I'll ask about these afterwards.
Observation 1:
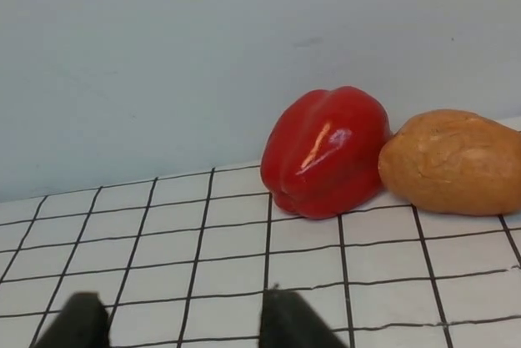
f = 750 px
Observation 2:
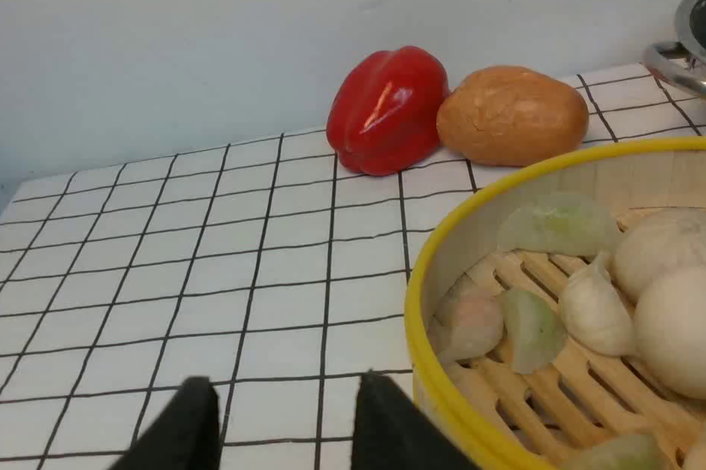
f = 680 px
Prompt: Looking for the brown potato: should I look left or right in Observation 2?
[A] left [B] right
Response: B

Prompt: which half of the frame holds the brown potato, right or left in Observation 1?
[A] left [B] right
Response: B

